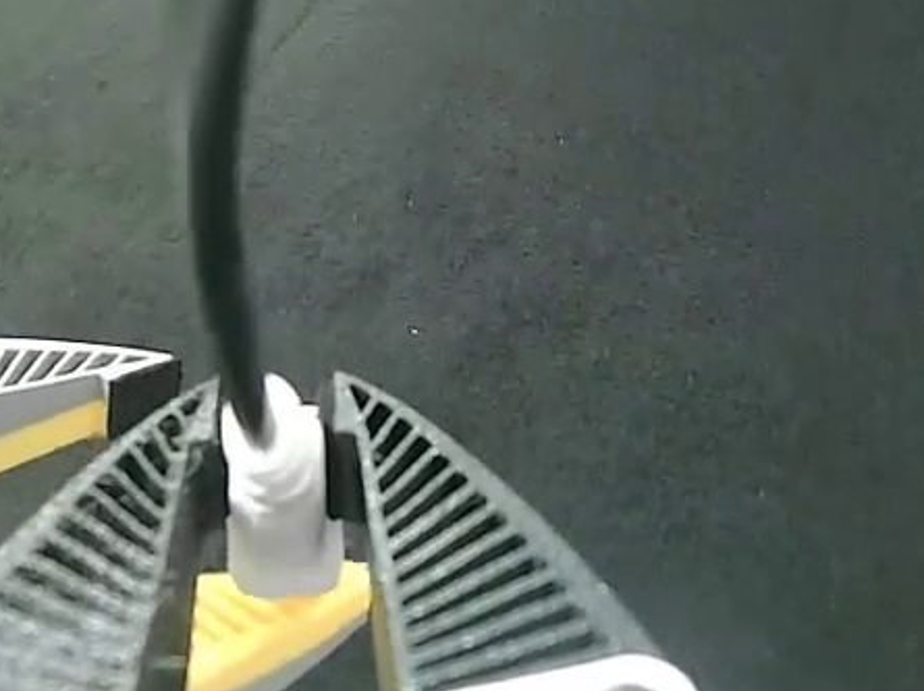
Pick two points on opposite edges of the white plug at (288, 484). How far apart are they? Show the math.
True size ≈ 1.2 cm
Opposite edges: (230, 489), (325, 482)
Size in the image = √((325 − 230)² + (489 − 482)²) = 95 px
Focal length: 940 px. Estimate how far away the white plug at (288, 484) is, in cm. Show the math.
Depth = focal length × true size / size in the image = 940 × 1.2 / 95 = 11.9 cm
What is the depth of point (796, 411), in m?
0.244
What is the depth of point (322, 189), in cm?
31.6
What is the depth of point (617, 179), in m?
0.298
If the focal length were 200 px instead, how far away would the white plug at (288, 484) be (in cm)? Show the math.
Depth = focal length × true size / size in the image = 200 × 1.2 / 95 = 2.5 cm
